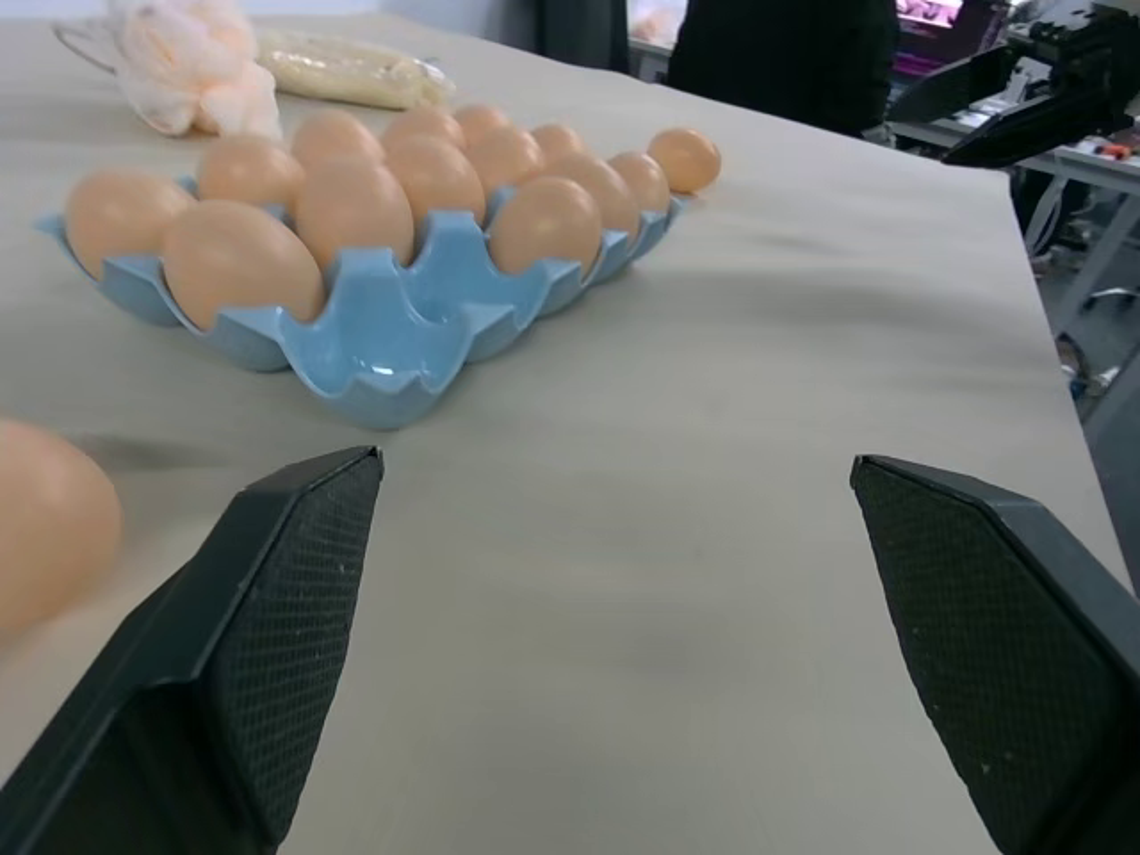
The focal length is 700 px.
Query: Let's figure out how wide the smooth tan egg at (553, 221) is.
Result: 1.6 inches
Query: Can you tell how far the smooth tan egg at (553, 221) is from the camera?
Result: 9.9 inches
